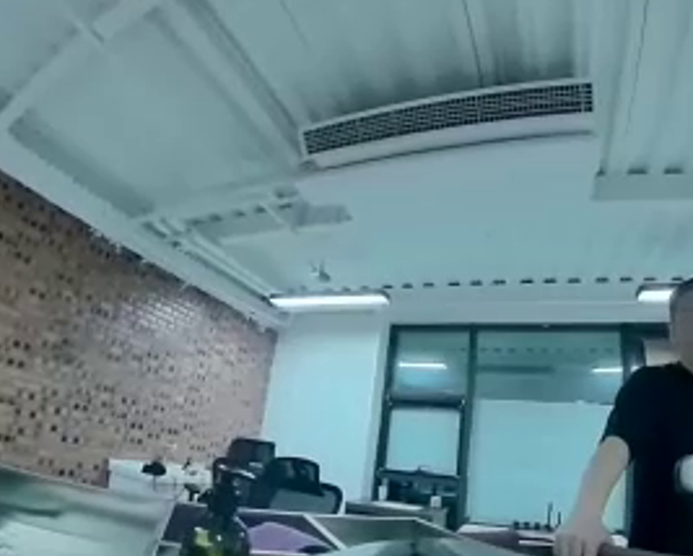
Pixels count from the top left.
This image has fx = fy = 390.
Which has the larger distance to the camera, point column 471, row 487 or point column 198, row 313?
point column 198, row 313
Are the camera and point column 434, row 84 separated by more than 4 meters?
No
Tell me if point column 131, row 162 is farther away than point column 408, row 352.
No
